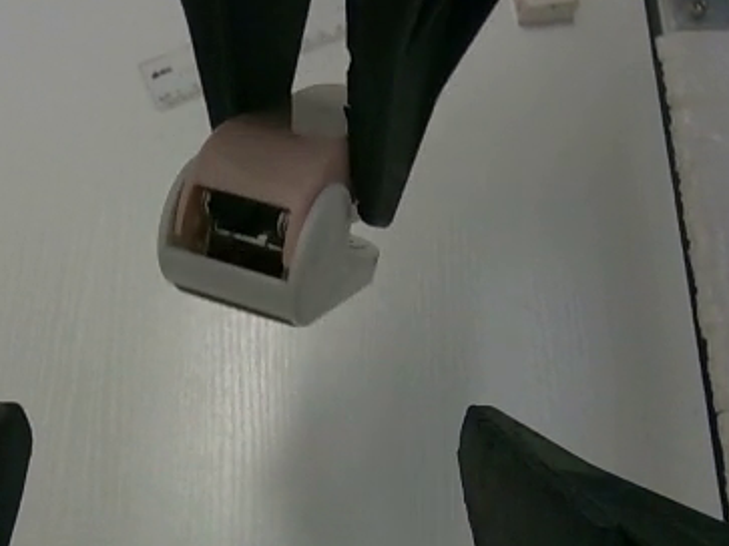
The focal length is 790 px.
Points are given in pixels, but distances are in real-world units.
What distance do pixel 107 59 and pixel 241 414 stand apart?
0.22 metres

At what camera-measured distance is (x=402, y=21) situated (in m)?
0.12

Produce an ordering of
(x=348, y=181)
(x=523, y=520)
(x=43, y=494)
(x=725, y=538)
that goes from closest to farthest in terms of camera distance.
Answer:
(x=725, y=538), (x=523, y=520), (x=348, y=181), (x=43, y=494)

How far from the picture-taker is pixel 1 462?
0.13 metres

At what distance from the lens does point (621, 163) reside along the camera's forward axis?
439mm

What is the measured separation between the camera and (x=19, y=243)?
39.4cm

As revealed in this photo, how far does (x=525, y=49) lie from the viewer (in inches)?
18.31

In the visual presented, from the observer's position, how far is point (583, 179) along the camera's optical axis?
0.43 metres

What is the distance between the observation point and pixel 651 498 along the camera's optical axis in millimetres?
99

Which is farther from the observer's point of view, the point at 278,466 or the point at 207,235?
the point at 278,466

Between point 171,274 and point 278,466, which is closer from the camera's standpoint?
point 171,274

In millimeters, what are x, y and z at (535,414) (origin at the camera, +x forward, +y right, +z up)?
(381, 80, -68)

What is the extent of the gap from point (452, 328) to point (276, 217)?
0.898ft

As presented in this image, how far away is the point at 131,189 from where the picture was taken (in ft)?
1.35

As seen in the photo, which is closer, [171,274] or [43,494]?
[171,274]

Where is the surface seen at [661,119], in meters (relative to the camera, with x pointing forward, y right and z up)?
(0.453, 0.159, 0.082)

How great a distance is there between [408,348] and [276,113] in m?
0.26

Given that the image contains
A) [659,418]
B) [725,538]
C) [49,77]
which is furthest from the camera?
[49,77]

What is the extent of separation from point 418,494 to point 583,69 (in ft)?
0.84

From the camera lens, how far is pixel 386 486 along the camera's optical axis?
361 mm

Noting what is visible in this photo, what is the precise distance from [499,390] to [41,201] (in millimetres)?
255

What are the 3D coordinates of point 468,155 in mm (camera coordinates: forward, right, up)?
(435, 54, 62)

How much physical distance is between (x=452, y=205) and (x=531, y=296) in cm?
6.2
